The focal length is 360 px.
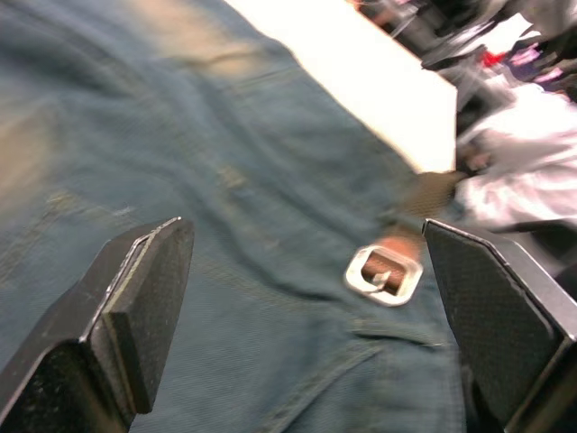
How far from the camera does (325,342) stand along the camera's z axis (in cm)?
20.5

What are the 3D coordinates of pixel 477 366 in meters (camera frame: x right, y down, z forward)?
(0.041, 0.033, 0.076)

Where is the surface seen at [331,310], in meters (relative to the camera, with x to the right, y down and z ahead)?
(0.027, 0.059, 0.220)

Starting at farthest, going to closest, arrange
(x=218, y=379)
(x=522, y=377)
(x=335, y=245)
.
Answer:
(x=335, y=245)
(x=218, y=379)
(x=522, y=377)

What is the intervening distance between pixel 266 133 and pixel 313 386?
198 millimetres

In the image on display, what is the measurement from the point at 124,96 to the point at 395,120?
32.3cm

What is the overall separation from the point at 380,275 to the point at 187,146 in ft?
0.541

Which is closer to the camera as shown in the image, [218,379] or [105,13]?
[218,379]

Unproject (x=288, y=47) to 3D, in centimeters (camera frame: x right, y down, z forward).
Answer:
(0.1, -20.4, 42.9)

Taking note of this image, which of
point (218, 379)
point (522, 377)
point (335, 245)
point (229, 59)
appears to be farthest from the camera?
point (229, 59)

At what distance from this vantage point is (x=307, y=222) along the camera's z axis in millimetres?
257

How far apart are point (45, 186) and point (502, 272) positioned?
0.219 meters

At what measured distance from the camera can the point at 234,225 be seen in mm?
228

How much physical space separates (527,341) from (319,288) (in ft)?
0.548

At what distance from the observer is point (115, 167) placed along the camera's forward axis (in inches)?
8.61

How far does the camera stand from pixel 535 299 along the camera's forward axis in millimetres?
61

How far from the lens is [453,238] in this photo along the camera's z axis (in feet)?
0.282

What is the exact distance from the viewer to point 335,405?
0.614 feet

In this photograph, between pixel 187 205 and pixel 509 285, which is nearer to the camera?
pixel 509 285

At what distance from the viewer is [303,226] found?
9.93 inches

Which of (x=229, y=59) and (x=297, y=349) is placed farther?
(x=229, y=59)

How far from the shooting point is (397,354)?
0.219 meters

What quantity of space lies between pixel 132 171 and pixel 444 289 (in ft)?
0.636
